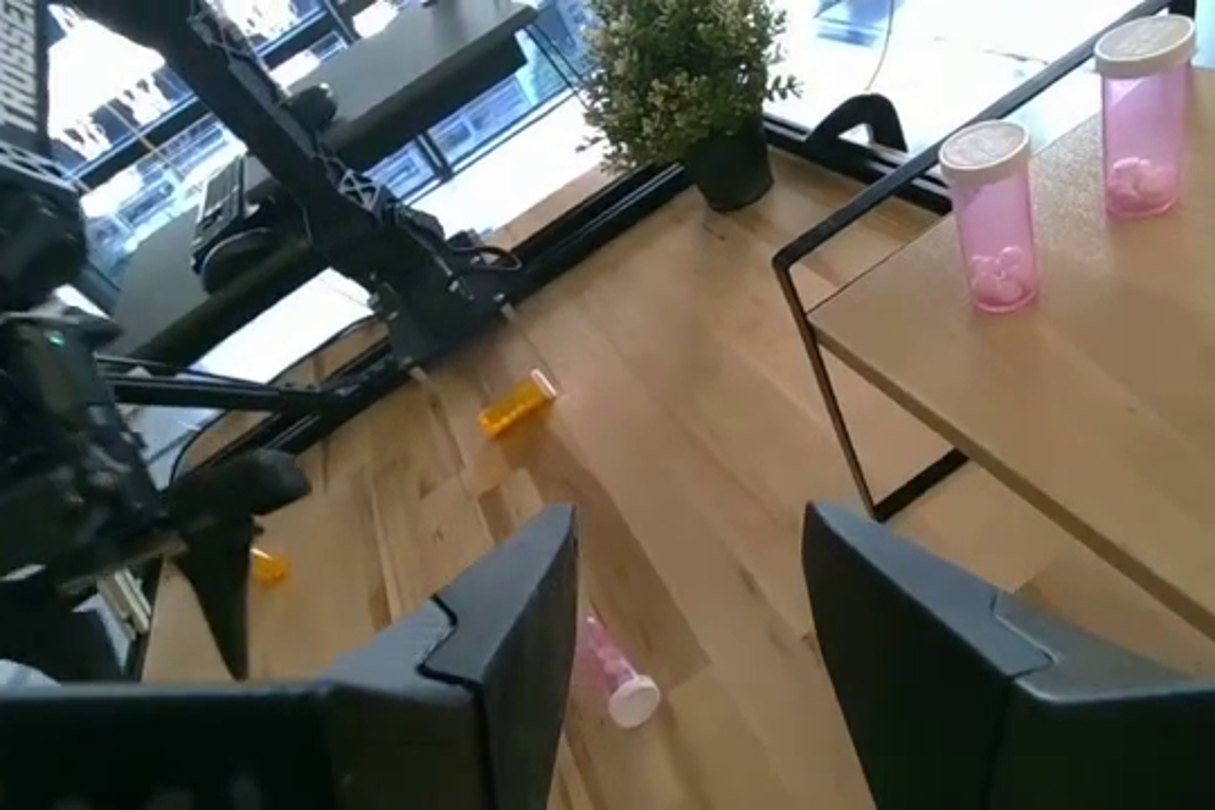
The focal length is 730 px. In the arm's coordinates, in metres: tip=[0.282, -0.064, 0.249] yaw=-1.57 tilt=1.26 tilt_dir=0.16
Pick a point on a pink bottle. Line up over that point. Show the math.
Pink bottle: at (1146, 48)
Where the gripper would land: below the image
Gap right in the image ≈ 0.144 m
Gap up in the image ≈ 0.174 m
Image right, in the arm's axes = (cos(yaw), sin(yaw)) = (cos(-1.57), sin(-1.57)) = (0.001, -1.000)
Image up, in the arm's axes = (-sin(yaw), cos(yaw)) = (1.000, 0.001)
Move = gap right × image right + gap up × image up = 0.144 × (0.001, -1.000) + 0.174 × (1.000, 0.001) = (0.174, -0.144) m
Target = tip + move = (0.282, -0.064) + (0.174, -0.144) = (0.456, -0.208) m
Distance to move = √(0.174² + (-0.144)²) = 0.226 m
Already lined up (within 0.02 m)? 0.226 ≥ 0.02, so no
